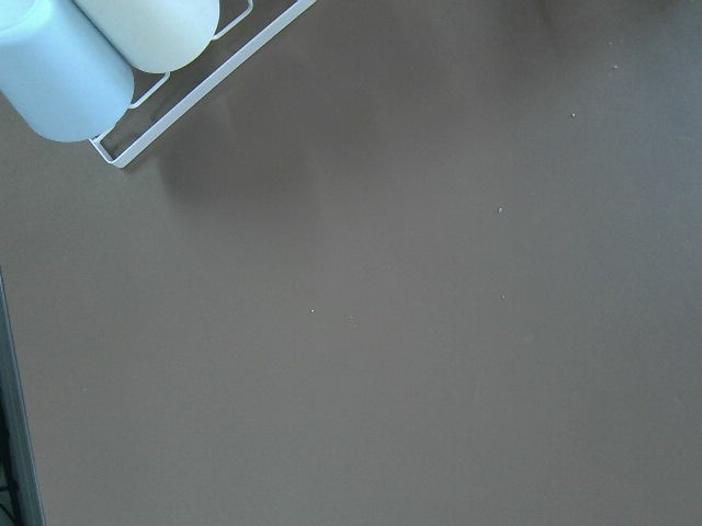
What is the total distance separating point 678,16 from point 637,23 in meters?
0.030

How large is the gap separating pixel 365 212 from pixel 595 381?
0.207m

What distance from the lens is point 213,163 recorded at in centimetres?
41.2

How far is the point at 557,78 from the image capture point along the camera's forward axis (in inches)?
15.23

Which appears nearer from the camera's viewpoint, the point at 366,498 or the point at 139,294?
the point at 366,498

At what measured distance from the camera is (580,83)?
385 mm

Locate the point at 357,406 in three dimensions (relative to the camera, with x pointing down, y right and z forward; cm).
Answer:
(10.4, 0.4, 38.0)

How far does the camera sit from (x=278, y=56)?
0.415 m

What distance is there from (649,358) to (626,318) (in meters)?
0.032

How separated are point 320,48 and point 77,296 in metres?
0.282

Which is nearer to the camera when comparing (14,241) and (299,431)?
(299,431)

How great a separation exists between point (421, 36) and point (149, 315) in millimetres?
309

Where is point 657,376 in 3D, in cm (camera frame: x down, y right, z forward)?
(7.8, 21.5, 35.8)

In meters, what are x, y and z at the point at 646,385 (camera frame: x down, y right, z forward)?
(0.084, 0.208, 0.358)

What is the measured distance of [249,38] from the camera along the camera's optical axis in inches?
16.44

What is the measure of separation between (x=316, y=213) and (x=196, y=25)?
152 mm

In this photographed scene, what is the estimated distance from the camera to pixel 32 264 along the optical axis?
42.3 cm

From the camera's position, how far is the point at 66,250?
421mm

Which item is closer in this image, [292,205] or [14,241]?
[292,205]

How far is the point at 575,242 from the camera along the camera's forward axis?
0.374 metres

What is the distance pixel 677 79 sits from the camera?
0.377m
